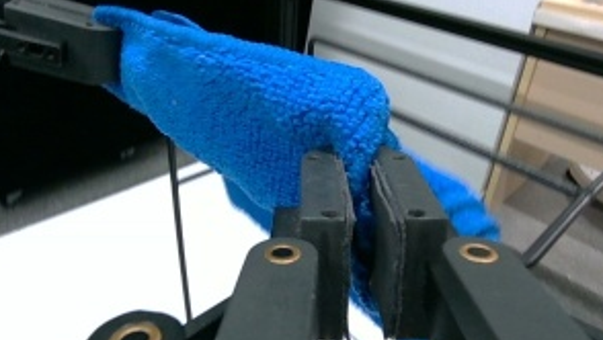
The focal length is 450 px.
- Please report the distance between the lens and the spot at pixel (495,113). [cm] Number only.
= 135.5
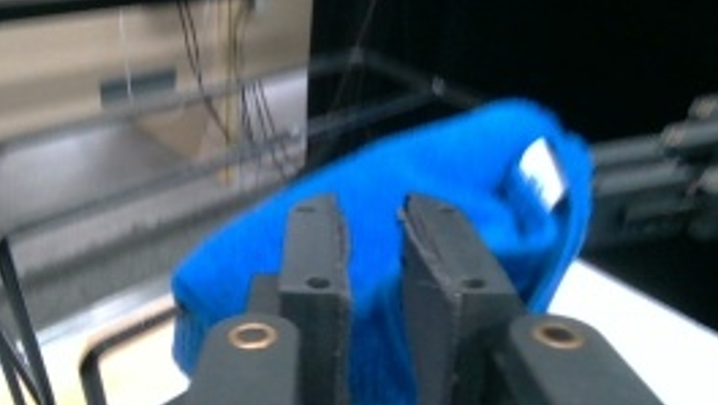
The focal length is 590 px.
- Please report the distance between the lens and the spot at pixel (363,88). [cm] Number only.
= 150.5
